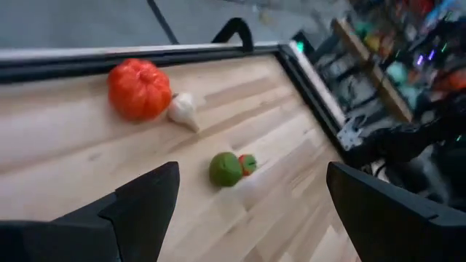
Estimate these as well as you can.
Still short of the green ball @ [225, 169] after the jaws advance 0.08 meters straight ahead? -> yes
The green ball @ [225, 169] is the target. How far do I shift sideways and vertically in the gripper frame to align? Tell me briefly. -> Move 0.024 meters left and 0.104 meters down.
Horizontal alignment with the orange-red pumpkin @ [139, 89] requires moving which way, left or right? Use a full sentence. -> To grasp the orange-red pumpkin @ [139, 89], the jaws have to slide left.
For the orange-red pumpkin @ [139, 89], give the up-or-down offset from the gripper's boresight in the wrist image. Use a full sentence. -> In the end effector frame, the vertical misalignment between the approach axis and the orange-red pumpkin @ [139, 89] is 0.008 meters up.
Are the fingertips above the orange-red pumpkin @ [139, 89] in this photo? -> No.
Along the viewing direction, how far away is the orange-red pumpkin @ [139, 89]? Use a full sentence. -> The camera sees the orange-red pumpkin @ [139, 89] at a depth of 0.285 meters.
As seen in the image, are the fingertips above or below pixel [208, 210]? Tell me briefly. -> The fingertips appear above pixel [208, 210] in the image.
